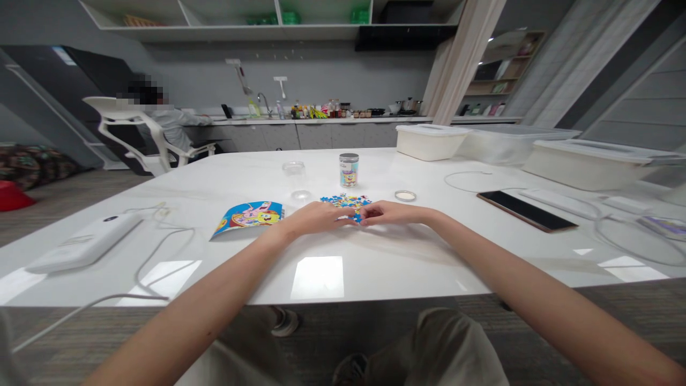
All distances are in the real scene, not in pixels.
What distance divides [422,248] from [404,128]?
2.427 feet

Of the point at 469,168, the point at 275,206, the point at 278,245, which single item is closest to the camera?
the point at 278,245

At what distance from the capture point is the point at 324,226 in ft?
0.94

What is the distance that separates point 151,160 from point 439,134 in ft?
7.72

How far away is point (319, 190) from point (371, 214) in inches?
7.82

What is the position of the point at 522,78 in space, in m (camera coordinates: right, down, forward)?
(2.158, -1.802, 1.969)

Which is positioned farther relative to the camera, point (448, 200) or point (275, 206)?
point (448, 200)

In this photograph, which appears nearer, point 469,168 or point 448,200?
point 448,200

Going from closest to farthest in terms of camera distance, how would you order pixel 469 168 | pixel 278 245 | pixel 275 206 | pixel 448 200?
pixel 278 245 < pixel 275 206 < pixel 448 200 < pixel 469 168

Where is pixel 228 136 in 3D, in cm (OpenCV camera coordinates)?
(-133.2, -91.1, 198.9)

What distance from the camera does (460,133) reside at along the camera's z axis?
0.64m

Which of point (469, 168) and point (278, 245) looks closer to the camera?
point (278, 245)

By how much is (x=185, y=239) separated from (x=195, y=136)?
2.23 m

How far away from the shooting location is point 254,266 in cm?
22.5

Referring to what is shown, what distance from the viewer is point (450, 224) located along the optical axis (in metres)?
0.27

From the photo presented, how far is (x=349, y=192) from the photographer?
482 mm

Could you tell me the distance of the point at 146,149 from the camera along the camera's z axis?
1588 millimetres

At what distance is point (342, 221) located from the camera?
0.32 meters

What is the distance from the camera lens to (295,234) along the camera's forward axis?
0.27m

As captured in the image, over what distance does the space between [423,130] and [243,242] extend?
808 mm

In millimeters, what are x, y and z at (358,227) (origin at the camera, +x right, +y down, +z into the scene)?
(38, 90, 338)

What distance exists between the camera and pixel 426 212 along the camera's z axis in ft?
0.94

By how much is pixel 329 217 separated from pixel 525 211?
0.44 meters
